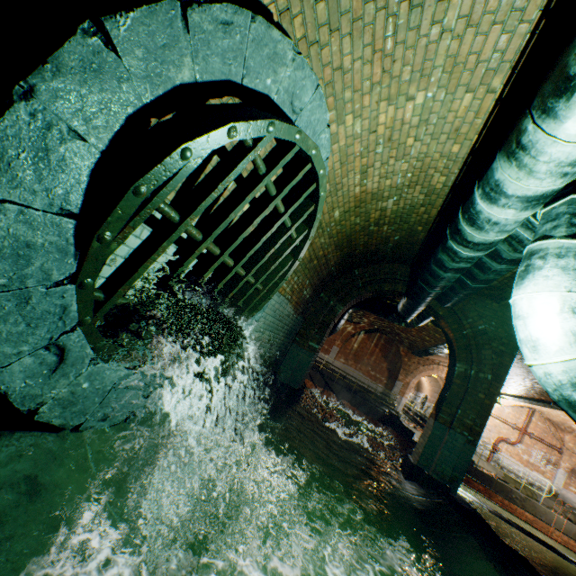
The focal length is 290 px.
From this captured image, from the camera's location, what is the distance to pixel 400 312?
28.5 feet

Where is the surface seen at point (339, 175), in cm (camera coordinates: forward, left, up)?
(391, -70, 153)

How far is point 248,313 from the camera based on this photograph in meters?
3.71

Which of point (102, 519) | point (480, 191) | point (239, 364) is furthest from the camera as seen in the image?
point (239, 364)

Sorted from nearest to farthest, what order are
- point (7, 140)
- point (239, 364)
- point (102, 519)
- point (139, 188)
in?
point (7, 140)
point (139, 188)
point (102, 519)
point (239, 364)

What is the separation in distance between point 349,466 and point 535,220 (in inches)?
215

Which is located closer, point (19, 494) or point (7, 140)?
point (7, 140)

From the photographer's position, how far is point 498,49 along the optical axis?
8.09ft

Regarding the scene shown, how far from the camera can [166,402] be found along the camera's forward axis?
3004 millimetres

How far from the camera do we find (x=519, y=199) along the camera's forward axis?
259 centimetres

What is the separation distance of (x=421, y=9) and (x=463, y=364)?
686 centimetres

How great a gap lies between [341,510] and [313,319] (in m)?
4.40

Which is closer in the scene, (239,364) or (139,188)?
(139,188)

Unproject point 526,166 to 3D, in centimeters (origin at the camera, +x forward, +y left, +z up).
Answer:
(228, -189, 97)

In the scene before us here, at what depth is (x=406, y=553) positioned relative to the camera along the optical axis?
3.60 metres

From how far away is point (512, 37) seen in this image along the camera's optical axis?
2.36 metres

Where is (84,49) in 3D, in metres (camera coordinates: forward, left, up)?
(1.19, 0.84, 0.99)

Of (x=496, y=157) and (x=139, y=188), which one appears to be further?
(x=496, y=157)

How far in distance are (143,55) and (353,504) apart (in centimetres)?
567

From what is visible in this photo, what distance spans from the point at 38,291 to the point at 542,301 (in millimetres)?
3344

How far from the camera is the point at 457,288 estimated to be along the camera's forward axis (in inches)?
233

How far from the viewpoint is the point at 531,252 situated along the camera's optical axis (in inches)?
98.1

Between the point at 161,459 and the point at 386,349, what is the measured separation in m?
20.7
